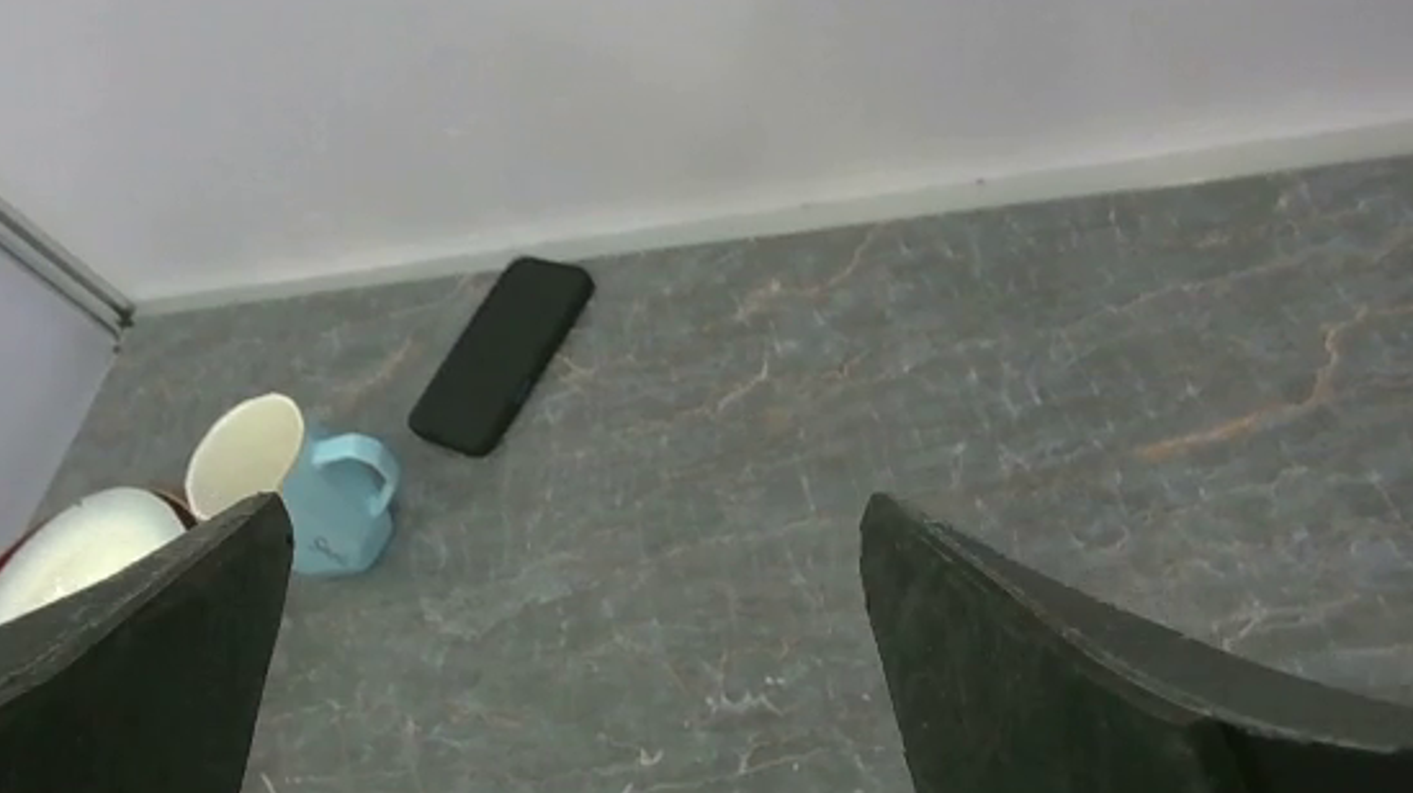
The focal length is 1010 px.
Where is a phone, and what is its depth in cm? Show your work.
Position in the image: (485, 377)
Edge pixels: (443, 444), (558, 264)
Apparent size = sqrt((558 - 443)**2 + (444 - 264)**2) = 214 px
Real size ~ 14.9 cm
Distance = focal length * real size / apparent size = 1010 * 14.9 / 214 = 70.3 cm
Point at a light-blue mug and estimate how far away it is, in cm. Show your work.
Position in the image: (338, 480)
Edge pixels: (203, 439), (390, 532)
Apparent size = sqrt((390 - 203)**2 + (532 - 439)**2) = 209 px
Real size ~ 12.6 cm
Distance = focal length * real size / apparent size = 1010 * 12.6 / 209 = 60.9 cm
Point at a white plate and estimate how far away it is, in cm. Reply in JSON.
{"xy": [114, 529], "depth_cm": 67.7}
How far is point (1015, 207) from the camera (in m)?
0.580
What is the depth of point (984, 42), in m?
0.542
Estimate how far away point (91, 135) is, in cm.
77.4
